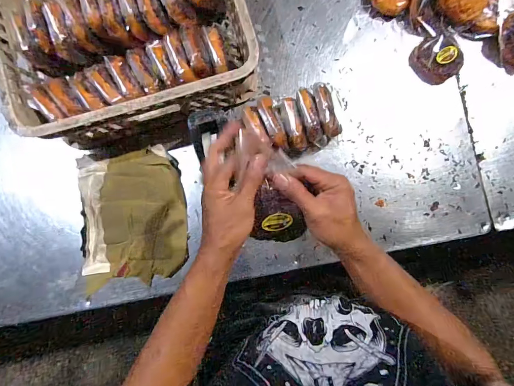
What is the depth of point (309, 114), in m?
0.582
